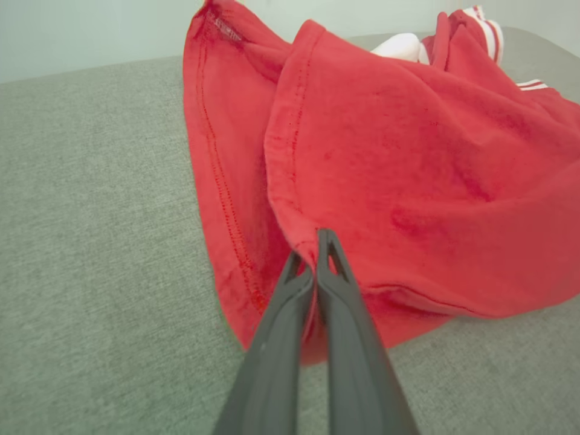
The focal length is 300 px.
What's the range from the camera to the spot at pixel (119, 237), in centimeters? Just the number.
15.3
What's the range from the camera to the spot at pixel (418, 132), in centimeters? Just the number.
16.9
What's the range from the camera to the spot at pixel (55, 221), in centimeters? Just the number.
15.6
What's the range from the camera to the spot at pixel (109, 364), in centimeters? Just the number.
11.9
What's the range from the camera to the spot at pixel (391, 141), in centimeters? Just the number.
16.9
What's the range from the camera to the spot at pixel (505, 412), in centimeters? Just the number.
12.3
